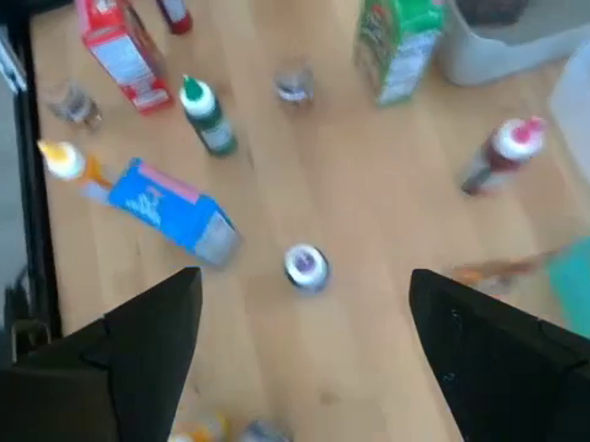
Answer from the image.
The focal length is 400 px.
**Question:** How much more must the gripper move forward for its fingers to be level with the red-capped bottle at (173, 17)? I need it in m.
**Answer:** 0.417 m

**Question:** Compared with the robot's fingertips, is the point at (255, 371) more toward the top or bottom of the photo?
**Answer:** bottom

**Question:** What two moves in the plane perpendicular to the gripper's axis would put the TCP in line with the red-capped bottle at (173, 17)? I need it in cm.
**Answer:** 12.5 cm to the left, then 11.2 cm up

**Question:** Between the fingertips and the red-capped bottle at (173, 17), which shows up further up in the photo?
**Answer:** the red-capped bottle at (173, 17)

